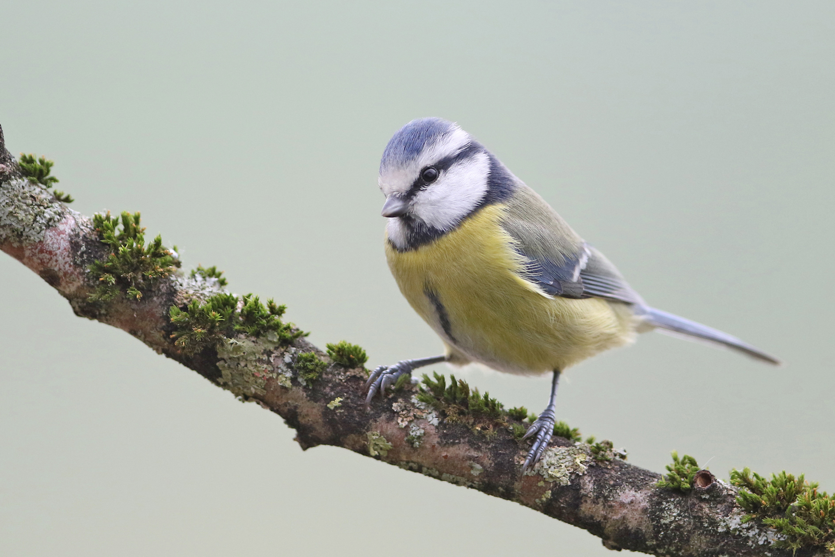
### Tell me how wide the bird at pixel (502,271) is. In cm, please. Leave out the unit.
5.9

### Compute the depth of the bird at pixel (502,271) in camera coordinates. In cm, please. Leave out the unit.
18.1

